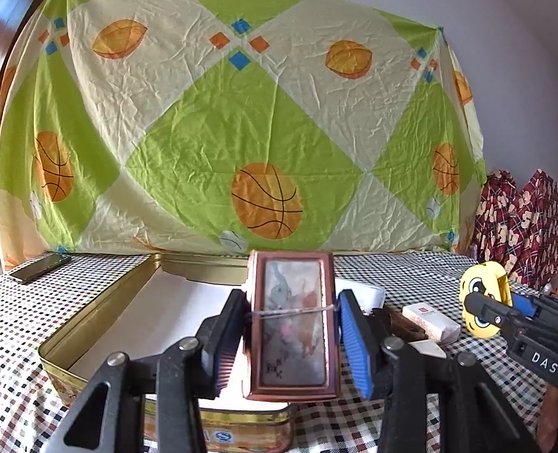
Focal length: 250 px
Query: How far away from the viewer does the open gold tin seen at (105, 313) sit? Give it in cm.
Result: 21.6 centimeters
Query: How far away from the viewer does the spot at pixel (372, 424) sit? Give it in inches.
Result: 5.4 inches
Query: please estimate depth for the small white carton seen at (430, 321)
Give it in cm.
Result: 24.4 centimeters
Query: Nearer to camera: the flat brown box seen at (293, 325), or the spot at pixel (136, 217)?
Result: The flat brown box seen at (293, 325)
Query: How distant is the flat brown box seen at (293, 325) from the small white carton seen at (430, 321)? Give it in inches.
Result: 9.2 inches
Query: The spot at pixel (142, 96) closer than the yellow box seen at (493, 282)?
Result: Nope
